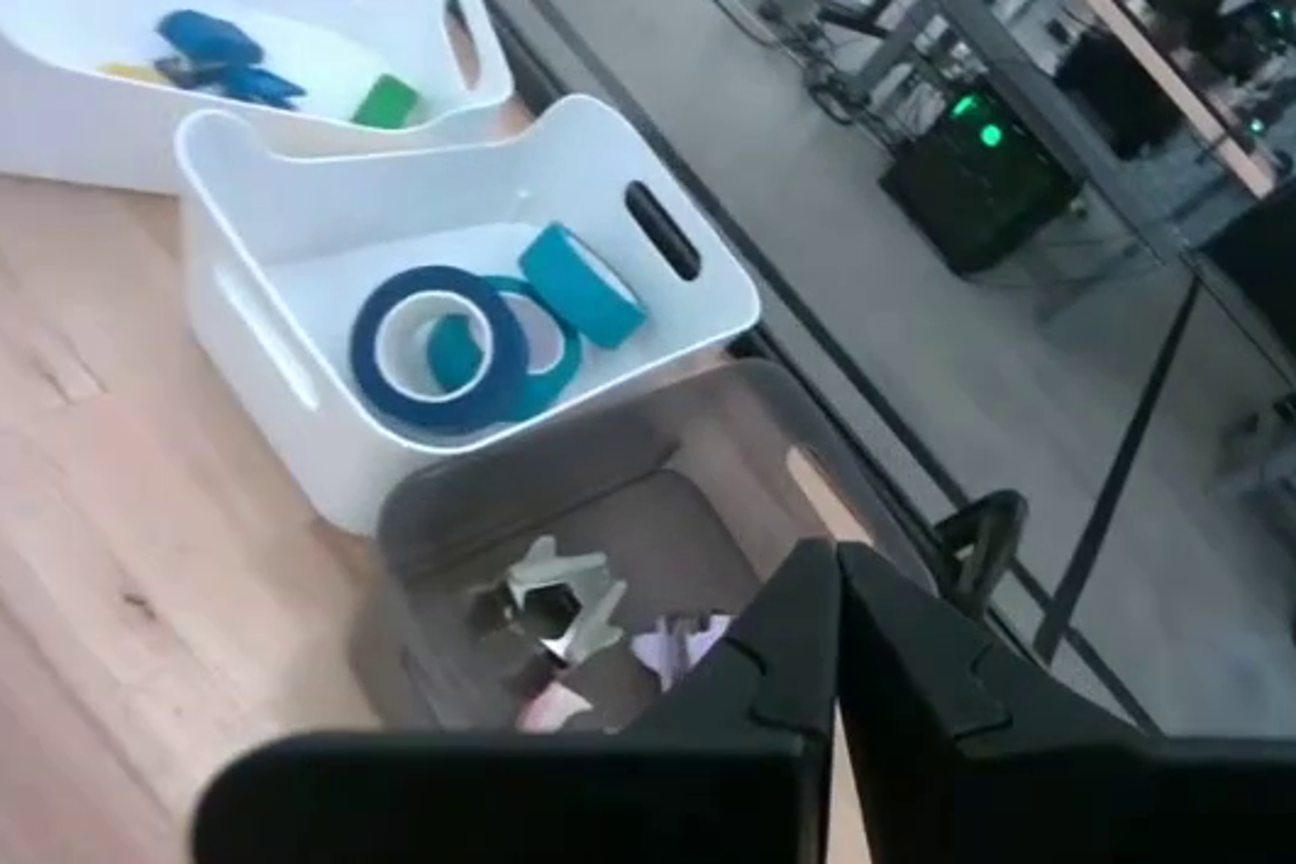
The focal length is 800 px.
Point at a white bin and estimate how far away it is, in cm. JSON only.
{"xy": [306, 228], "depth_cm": 31.1}
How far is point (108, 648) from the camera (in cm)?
23.1
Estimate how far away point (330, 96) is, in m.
0.383
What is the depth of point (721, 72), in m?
2.659
